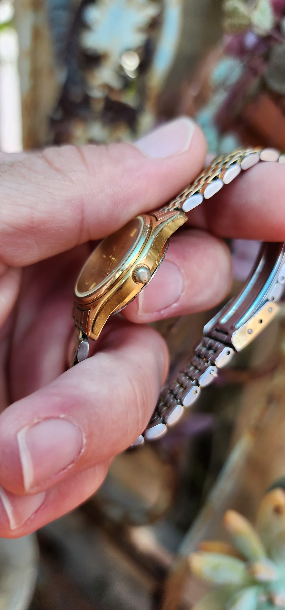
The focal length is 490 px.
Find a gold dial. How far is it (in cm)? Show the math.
Pixel: (108, 257)
Opposite edges: (77, 295), (142, 219)
Span in pixels = √((142 - 77)² + (295 - 219)²) = 100 px
Actual span ≈ 1.9 cm
Distance from the camera = focal length × actual span / span in pixels = 490 × 1.9 / 100 = 9.3 cm
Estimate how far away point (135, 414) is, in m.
0.085
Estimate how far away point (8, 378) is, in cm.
11.5
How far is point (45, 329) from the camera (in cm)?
11.5
